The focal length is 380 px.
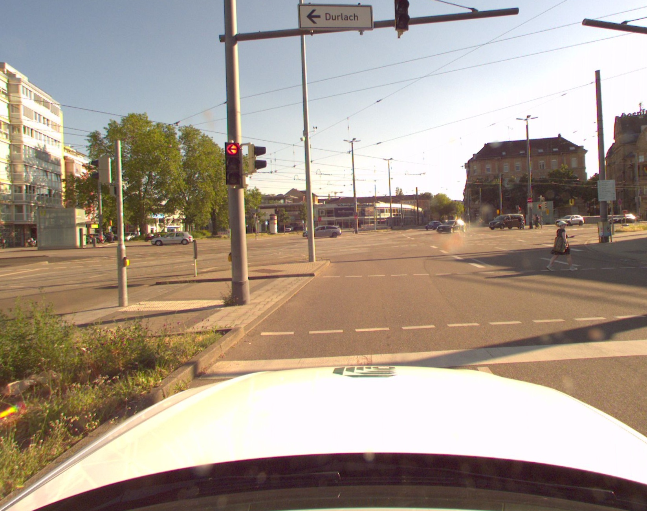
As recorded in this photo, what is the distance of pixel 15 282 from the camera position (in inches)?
550

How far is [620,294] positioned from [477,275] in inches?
157

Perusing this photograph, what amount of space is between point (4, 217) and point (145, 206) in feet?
53.6

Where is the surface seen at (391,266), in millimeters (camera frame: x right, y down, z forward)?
(2541, 393, 13886)

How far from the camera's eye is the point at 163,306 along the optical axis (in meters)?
8.30

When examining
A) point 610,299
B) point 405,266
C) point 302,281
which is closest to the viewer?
point 610,299

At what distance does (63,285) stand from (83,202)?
50.7 metres

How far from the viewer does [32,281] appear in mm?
14201

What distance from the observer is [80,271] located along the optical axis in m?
17.2

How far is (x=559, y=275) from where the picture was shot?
409 inches

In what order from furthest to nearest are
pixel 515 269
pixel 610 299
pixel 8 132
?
pixel 8 132 → pixel 515 269 → pixel 610 299

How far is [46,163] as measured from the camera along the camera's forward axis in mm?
61891

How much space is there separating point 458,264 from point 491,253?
486 centimetres

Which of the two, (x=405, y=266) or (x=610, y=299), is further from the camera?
(x=405, y=266)

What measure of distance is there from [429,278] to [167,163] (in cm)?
5518

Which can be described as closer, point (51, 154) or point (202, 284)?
point (202, 284)

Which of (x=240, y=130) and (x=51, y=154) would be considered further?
(x=51, y=154)

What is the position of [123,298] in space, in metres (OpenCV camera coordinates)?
(-4.17, 0.87, 8.61)

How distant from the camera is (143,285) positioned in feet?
39.0

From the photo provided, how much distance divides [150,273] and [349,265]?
293 inches

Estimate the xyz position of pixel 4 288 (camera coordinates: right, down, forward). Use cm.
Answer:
(-954, 93, 1265)

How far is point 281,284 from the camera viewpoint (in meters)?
10.3

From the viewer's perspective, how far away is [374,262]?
1540cm
